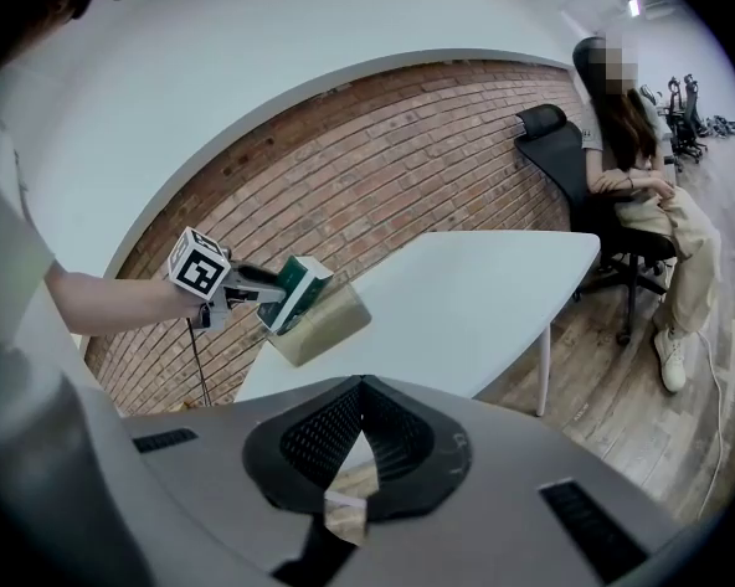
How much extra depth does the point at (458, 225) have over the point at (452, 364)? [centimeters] 56.3
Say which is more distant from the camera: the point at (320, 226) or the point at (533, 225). point at (533, 225)
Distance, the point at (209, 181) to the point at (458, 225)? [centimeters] 104.2
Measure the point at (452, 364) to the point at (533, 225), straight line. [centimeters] 119.3
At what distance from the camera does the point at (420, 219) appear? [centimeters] 71.9
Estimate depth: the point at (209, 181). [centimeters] 52.1
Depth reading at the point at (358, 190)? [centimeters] 64.6
